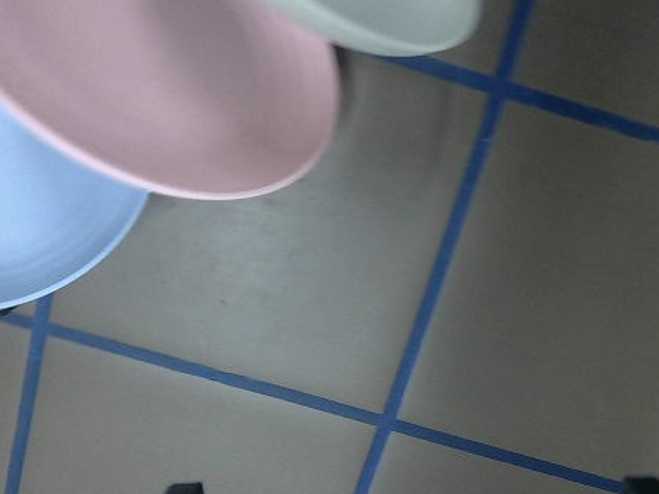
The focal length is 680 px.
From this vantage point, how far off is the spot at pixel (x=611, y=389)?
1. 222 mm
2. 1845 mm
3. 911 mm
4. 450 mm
4
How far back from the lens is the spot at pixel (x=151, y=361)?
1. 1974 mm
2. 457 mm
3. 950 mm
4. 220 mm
2
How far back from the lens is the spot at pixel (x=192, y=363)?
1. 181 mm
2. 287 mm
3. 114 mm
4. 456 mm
4
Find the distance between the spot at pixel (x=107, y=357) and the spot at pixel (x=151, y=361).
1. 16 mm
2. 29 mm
2
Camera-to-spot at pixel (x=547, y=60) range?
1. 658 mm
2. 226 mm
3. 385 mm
3
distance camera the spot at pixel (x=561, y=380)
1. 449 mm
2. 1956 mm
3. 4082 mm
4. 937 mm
1
